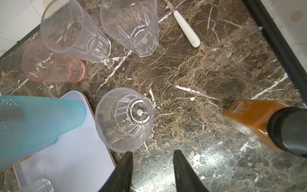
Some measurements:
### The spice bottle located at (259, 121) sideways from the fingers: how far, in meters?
Right by 0.124 meters

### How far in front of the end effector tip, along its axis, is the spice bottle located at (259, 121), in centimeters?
3.5 centimeters

